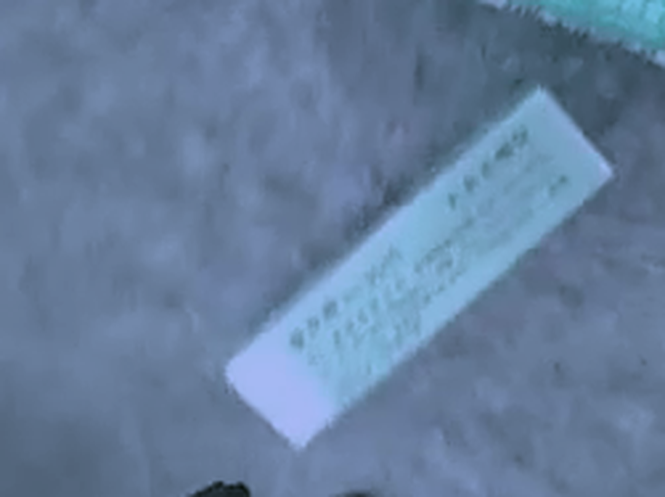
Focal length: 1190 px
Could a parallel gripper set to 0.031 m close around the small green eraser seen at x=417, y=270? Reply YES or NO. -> YES
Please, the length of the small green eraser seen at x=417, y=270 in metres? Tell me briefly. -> The length of the small green eraser seen at x=417, y=270 is about 0.061 m.
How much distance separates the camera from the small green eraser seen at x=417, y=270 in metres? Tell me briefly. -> The small green eraser seen at x=417, y=270 lies at roughly 0.166 m from the camera.
